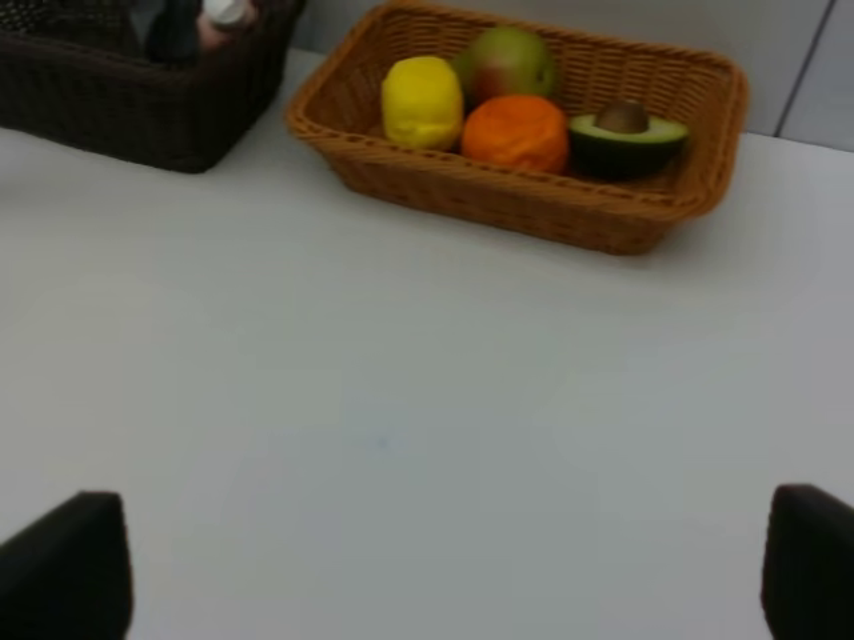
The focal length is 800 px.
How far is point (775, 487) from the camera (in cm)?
43.5
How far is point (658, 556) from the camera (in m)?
0.405
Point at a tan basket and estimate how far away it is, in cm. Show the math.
Pixel: (534, 212)
Opposite edges: (301, 86), (733, 167)
Span in pixels = sqrt((733 - 301)^2 + (167 - 86)^2) = 440 px
Physical span ≈ 29.3 cm
Depth = focal length * physical span / span in pixels = 800 * 29.3 / 440 = 53.3 cm
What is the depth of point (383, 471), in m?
0.438
